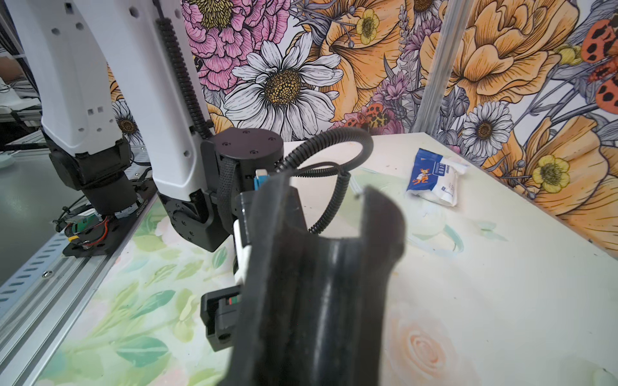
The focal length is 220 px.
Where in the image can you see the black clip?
(334, 267)

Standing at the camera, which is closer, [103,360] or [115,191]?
[103,360]

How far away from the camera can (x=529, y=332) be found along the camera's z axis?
232 millimetres

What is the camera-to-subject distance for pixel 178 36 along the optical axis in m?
0.173

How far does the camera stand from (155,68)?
167 millimetres

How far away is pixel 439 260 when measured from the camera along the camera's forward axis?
1.000 feet

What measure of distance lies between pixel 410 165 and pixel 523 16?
12.49 inches

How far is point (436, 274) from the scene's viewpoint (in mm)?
288

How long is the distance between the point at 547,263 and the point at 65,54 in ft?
2.054

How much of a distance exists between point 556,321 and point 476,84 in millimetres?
494

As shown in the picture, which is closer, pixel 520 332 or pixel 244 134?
pixel 244 134

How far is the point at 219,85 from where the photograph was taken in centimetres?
56.5

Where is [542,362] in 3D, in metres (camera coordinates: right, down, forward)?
(0.235, 0.146, 0.212)

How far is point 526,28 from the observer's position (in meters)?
0.411

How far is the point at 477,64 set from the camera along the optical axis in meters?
0.511

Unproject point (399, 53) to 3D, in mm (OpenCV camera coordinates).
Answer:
(256, -370, 577)

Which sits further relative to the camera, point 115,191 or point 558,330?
point 115,191

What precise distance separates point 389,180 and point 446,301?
25.4 centimetres
